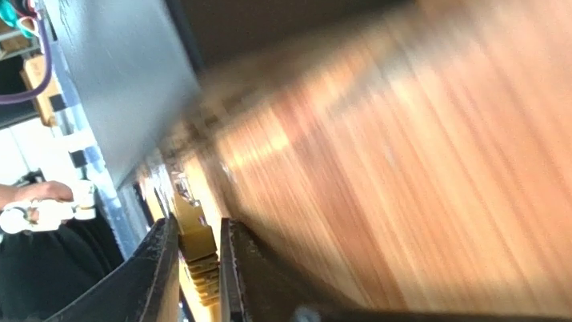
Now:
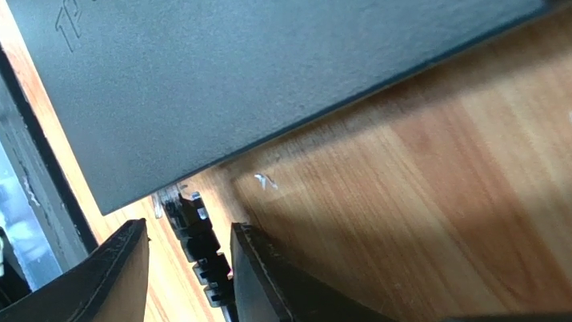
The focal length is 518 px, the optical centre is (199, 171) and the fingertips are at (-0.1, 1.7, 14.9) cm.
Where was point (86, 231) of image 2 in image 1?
[141, 197]
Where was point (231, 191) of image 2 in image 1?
[212, 178]
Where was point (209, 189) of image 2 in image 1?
[200, 173]
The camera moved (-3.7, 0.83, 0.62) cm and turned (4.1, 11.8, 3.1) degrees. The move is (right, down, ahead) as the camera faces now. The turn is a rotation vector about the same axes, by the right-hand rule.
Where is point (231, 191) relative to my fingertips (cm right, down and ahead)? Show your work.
Same point in image 1: (212, 178)
Lens distortion: small
With the camera's turn undone = (212, 178) rotated by (-4.1, -11.8, -3.1) degrees = (106, 218)
Disparity in x = 106 − 231 = -125 px
Pixels from centre = 106 − 199 = -93 px
Depth = (focal length × move right − pixels from centre × move ahead) ÷ disparity = (518 × (-3.7) − (-93) × 0.62) ÷ (-125) = (-1916.6 − (-57.66)) ÷ (-125) = -1858.94 ÷ (-125) = 14.9 cm
Right of the camera = (x − centre x) × depth ÷ focal length = (231 − 199) × 14.9 ÷ 518 = 0.9 cm
Down from the camera = (y − centre y) × depth ÷ focal length = (191 − 171) × 14.9 ÷ 518 = 0.6 cm
From the fingertips = (right, down, depth) − fingertips = (0.9, 0.6, 14.9) − (-0.1, 1.7, 14.9) = (1.0, -1.1, 0.0) cm
Between the fingers? maybe
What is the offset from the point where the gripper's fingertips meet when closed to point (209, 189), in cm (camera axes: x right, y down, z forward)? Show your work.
Same point in image 1: (200, 173)
Lens distortion: small
With the camera's turn undone = (200, 173) rotated by (-4.1, -11.8, -3.1) degrees = (93, 214)
Disparity in x = 93 − 209 = -116 px
Pixels from centre = 93 − 199 = -106 px
Depth = (focal length × move right − pixels from centre × move ahead) ÷ disparity = (518 × (-3.7) − (-106) × 0.62) ÷ (-116) = (-1916.6 − (-65.72)) ÷ (-116) = -1850.88 ÷ (-116) = 16.0 cm
Right of the camera = (x − centre x) × depth ÷ focal length = (209 − 199) × 16.0 ÷ 518 = 0.3 cm
Down from the camera = (y − centre y) × depth ÷ focal length = (189 − 171) × 16.0 ÷ 518 = 0.6 cm
From the fingertips = (right, down, depth) − fingertips = (0.3, 0.6, 16.0) − (-0.1, 1.7, 14.9) = (0.4, -1.1, 1.1) cm
Between the fingers? maybe
